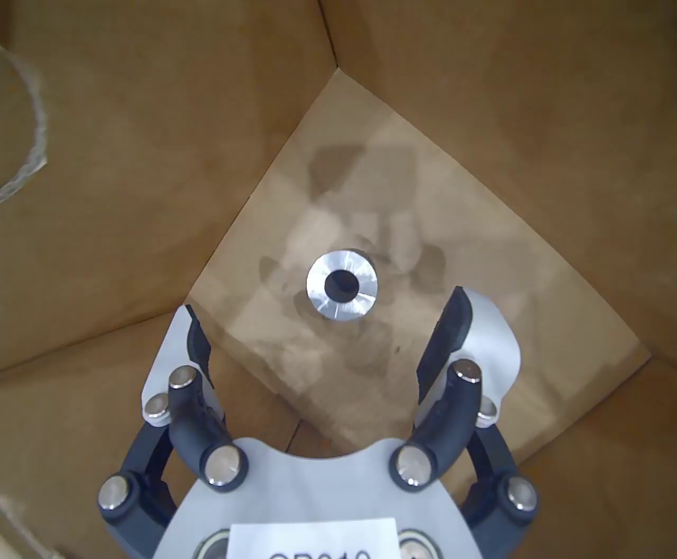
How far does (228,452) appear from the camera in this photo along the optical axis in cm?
6.3

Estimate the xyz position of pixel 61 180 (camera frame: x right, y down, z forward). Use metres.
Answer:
(-0.100, -0.037, 0.088)

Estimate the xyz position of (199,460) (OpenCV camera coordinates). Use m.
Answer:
(-0.034, 0.047, 0.065)

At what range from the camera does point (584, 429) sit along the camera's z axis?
163 millimetres

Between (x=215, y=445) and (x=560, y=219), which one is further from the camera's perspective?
(x=560, y=219)

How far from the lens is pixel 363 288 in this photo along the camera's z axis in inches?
5.38

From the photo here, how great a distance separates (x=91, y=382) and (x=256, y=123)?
17.3 cm

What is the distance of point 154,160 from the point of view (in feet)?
0.374

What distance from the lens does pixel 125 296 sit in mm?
160

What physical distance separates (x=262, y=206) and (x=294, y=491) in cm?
17.4

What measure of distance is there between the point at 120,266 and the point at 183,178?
0.061 meters

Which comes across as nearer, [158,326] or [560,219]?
[560,219]

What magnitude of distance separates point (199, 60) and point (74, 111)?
0.050 m

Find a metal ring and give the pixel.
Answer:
[365, 289]

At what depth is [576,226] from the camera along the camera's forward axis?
120mm

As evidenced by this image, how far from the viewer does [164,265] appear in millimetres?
170

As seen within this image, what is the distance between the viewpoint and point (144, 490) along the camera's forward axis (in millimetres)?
65

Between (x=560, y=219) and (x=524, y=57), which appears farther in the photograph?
(x=560, y=219)
